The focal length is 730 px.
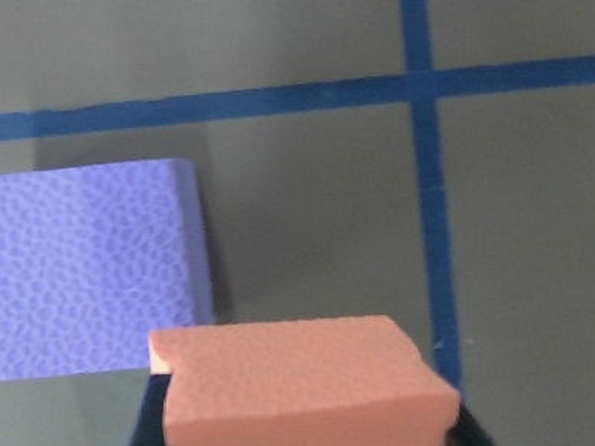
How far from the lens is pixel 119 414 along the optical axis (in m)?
0.26

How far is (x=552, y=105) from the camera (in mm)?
262

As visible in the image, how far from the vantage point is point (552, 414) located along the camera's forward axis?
0.27 metres

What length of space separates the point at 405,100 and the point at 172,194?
110 mm

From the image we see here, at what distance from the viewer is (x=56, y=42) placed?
0.823ft

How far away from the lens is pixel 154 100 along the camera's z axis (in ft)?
0.83

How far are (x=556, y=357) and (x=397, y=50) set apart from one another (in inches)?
4.88

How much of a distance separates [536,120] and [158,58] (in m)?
0.13

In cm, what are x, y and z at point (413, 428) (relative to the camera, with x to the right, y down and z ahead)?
(2.0, 3.5, 12.5)

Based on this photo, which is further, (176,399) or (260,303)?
(260,303)

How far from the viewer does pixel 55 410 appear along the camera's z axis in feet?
0.86

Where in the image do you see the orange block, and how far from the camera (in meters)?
[306, 442], 0.122 meters

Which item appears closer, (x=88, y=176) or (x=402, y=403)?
(x=402, y=403)

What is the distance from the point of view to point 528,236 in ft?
0.87

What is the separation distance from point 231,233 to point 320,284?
0.04 metres

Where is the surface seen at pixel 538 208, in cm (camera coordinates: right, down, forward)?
(8.5, -0.5, 26.5)

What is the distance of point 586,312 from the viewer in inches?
10.57

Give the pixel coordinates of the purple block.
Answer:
[88, 269]

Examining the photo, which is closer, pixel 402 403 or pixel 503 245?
pixel 402 403
